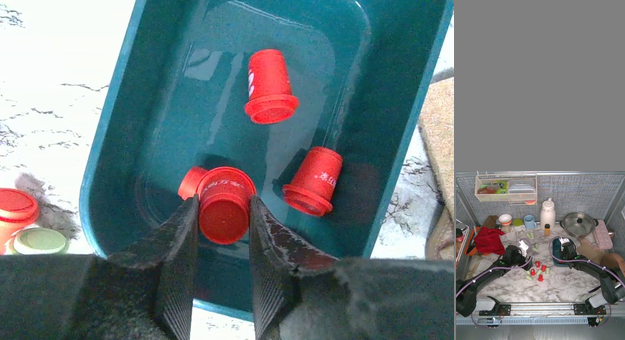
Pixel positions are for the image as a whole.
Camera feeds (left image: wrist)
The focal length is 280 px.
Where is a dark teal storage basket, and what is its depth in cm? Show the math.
Pixel: (121, 134)
Edge pixels: (98, 127), (414, 128)
Size in pixels = √((414 - 98)² + (128 - 127)²) = 316 px
Real size ≈ 17.1 cm
Distance = focal length · real size / size in pixels = 280 · 17.1 / 316 = 15.2 cm
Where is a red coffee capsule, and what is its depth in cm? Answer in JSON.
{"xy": [223, 216], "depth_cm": 12.7}
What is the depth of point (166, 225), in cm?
10.1
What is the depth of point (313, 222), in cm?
21.3
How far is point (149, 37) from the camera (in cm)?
15.9
